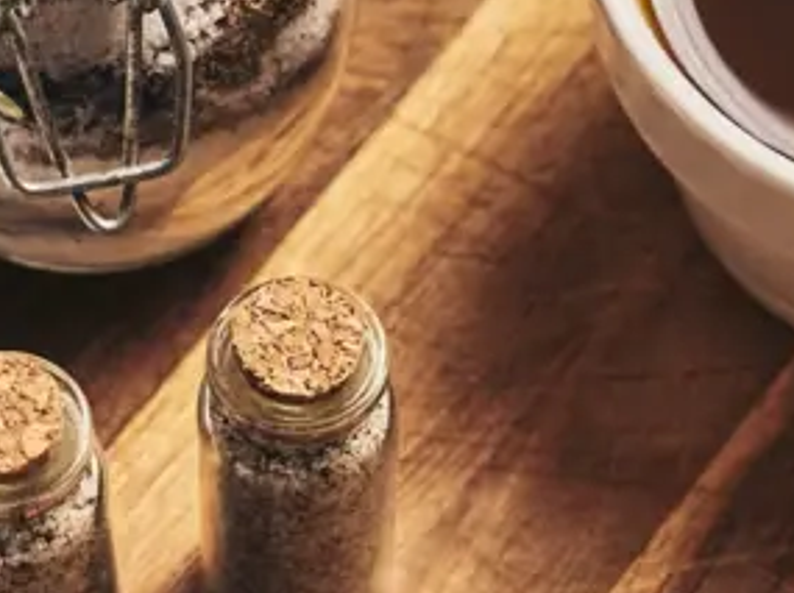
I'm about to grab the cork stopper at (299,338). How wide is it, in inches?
About 0.6 inches.

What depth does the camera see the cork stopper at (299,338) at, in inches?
Depth: 19.7 inches.

